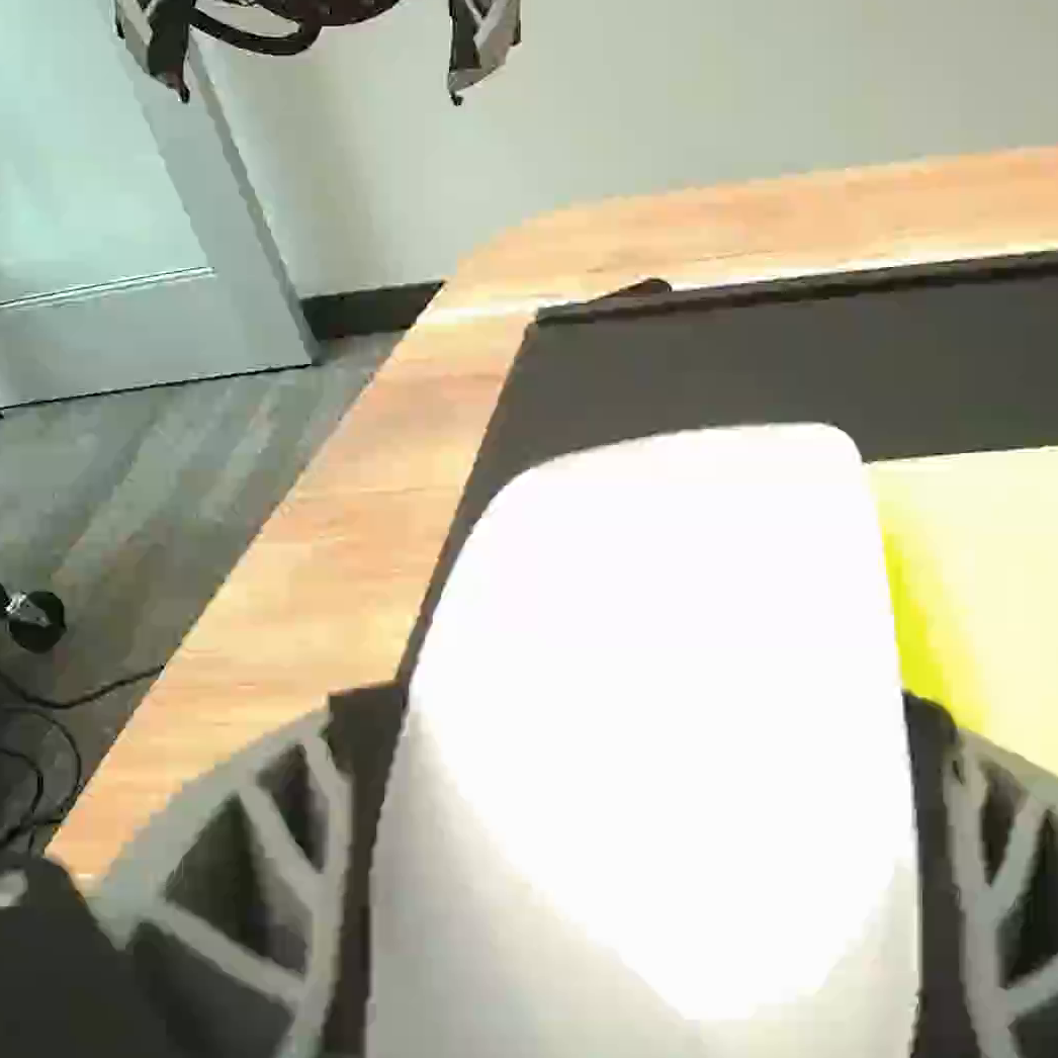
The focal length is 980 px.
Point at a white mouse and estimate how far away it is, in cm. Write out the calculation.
Location: (663, 794)
Opposite edges: (380, 822), (913, 822)
Span in the image = 913 - 380 = 533 px
True span ≈ 5.2 cm
Depth = focal length × true span / span in the image = 980 × 5.2 / 533 = 9.6 cm
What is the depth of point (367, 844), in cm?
9.3
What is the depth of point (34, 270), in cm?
216.1
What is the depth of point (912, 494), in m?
0.154
